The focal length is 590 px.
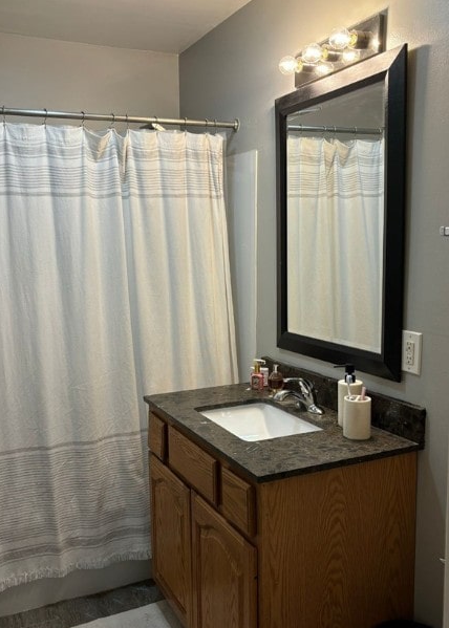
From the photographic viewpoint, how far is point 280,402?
2264mm

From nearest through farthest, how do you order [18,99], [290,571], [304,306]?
1. [290,571]
2. [304,306]
3. [18,99]

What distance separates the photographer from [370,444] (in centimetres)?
180

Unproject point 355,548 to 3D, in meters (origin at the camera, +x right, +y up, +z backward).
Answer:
(0.39, -0.70, -1.74)

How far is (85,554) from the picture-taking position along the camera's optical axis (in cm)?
256

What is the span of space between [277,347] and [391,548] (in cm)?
96

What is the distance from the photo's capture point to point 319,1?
6.98ft

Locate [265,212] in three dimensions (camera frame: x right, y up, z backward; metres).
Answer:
(0.18, 0.43, -2.54)

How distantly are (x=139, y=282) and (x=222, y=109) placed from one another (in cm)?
92

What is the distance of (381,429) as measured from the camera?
1.92m

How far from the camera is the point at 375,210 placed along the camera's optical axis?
193 centimetres

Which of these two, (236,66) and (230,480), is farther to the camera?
(236,66)

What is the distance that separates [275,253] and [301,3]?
3.04ft

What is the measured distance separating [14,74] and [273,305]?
1636 mm

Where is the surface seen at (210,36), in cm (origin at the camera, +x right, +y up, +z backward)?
(-7, 131, -285)

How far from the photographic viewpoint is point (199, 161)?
8.86 ft

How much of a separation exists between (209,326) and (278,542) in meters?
1.26

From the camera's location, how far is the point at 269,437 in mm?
2218

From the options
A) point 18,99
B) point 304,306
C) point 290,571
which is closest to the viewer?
point 290,571

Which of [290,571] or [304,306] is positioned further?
[304,306]

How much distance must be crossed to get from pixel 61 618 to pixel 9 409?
905mm

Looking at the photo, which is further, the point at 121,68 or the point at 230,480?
the point at 121,68

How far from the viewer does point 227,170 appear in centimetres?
284
